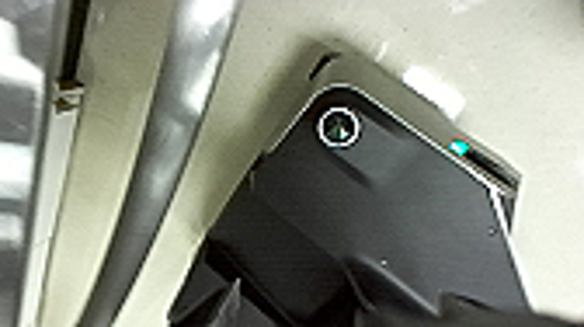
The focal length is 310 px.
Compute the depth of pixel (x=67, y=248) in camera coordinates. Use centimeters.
102.1 centimeters or so.
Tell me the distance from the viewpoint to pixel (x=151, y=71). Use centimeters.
The camera is 71.7 centimeters from pixel (x=151, y=71).
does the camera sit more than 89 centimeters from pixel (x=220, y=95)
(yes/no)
no
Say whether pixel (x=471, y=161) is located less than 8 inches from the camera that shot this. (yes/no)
no
